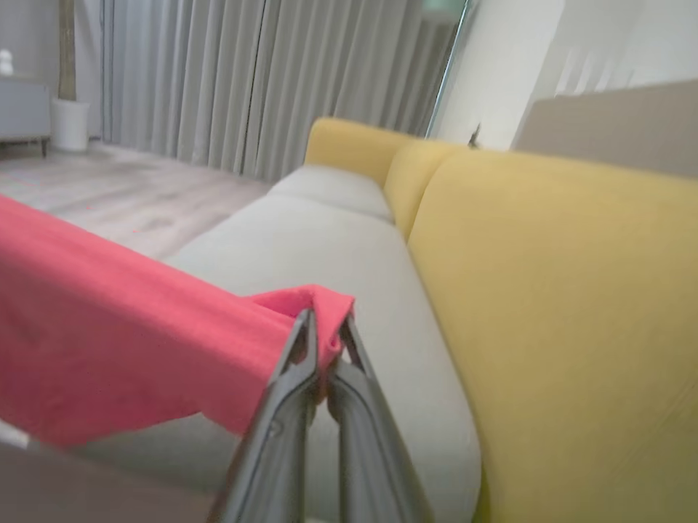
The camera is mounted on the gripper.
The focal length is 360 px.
The sofa seat at (319, 240) or the spot at pixel (588, 128): which one is farther away from the camera?
Answer: spot at pixel (588, 128)
How much more distant than the spot at pixel (564, 293) is the spot at pixel (332, 82)? Give it in metres. Leave out the unit.
Answer: 2.73
is the spot at pixel (674, 410) nearer to camera compared to the spot at pixel (322, 49)
Write 1 for yes and 0 for no.
Answer: 1
depth of the spot at pixel (135, 125)
Give it in metres. Leave out the unit.
Answer: 3.26
What's the distance from my viewpoint to the spot at pixel (260, 26)? Give it in metres. Leave out the unit.
Answer: 3.04
